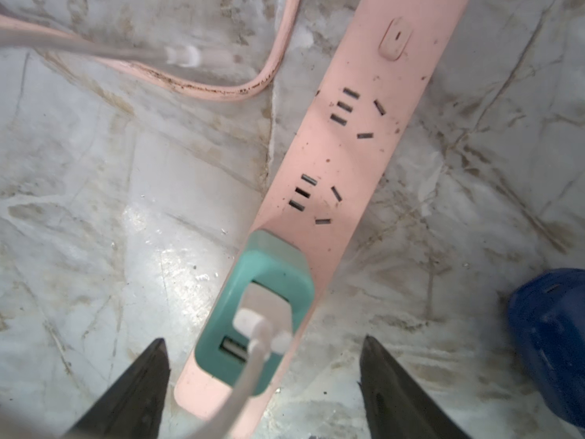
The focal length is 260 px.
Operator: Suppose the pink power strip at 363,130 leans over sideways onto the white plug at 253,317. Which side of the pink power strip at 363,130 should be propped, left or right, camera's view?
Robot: left
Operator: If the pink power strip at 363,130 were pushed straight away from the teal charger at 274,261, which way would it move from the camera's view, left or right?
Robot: right
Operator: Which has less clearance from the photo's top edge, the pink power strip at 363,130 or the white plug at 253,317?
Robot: the pink power strip
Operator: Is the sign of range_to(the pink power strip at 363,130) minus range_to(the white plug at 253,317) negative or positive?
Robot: positive
